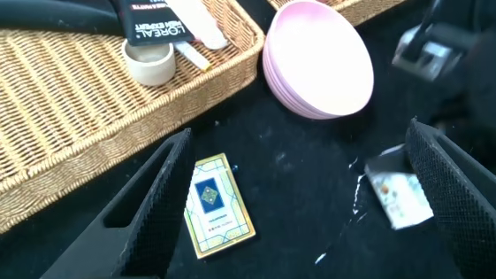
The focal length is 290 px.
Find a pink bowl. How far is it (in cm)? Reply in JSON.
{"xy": [316, 51], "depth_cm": 36.6}
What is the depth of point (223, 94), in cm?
35.7
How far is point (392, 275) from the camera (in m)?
0.320
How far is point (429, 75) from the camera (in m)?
0.228
